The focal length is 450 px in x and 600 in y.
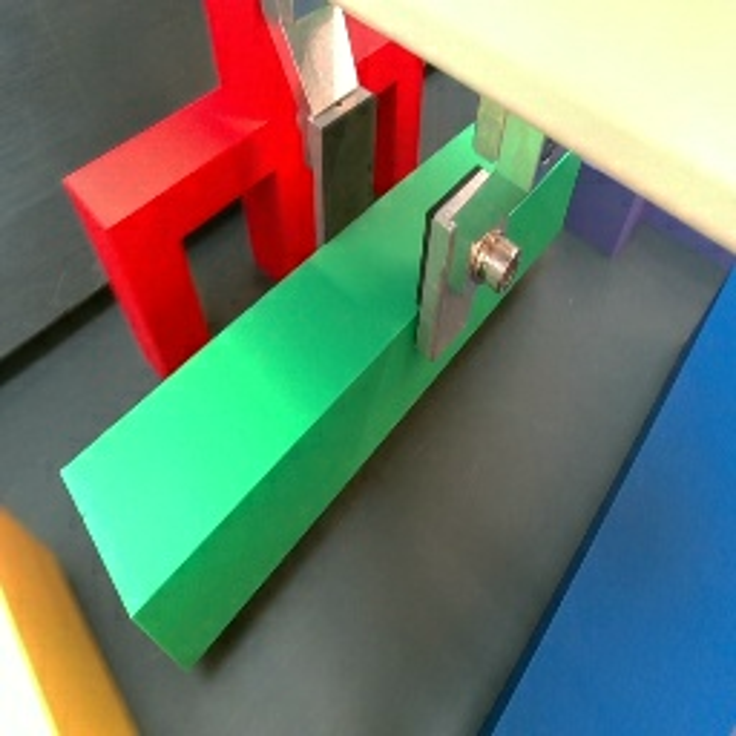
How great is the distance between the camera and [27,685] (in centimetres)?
8.6

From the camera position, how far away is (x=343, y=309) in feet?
0.528

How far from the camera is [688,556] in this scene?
0.372 ft

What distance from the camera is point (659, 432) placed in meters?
0.131

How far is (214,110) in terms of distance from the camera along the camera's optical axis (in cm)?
16.3

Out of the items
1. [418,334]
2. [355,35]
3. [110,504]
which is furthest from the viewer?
[355,35]

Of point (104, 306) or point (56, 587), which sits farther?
point (104, 306)

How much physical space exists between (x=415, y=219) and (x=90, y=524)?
0.140 m

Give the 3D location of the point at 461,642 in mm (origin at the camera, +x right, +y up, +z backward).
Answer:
(32, -63, -138)

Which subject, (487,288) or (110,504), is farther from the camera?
(487,288)

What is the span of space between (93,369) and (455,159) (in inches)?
6.93

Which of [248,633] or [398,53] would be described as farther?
[398,53]

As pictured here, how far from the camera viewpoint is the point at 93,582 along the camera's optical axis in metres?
0.149

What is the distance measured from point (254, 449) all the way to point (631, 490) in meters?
0.106

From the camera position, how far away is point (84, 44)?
0.198 metres

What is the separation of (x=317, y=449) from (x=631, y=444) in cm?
12.0

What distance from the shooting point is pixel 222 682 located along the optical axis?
0.134 m

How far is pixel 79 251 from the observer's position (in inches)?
7.76

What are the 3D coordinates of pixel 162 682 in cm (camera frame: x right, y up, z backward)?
(-5.9, -7.0, -13.4)

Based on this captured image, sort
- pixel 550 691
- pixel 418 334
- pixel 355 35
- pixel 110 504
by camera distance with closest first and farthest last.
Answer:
pixel 550 691, pixel 110 504, pixel 418 334, pixel 355 35

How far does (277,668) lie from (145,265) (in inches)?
4.11

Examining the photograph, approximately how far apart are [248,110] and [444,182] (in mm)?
86

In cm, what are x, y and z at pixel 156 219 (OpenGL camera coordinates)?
(-6.5, 3.6, -14.3)
